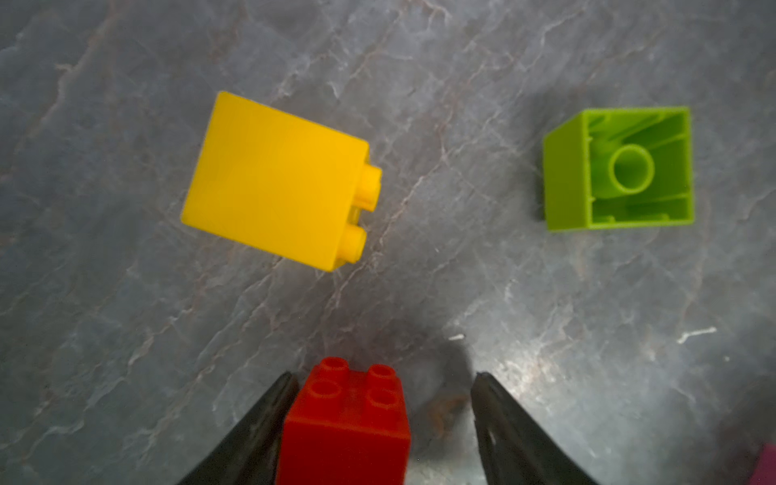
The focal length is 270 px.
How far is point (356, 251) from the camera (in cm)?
7.1
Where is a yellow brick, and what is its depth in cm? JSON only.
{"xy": [277, 180], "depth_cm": 6.6}
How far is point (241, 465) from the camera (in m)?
0.062
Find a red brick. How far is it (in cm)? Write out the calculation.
Position in the image: (344, 423)
Opposite edges: (285, 420), (408, 420)
Size in the image = 408 - 285 = 123 px
Physical size ≈ 3.1 cm
Distance = focal length * physical size / size in the image = 270 * 3.1 / 123 = 6.8 cm
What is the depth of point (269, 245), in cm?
6.7
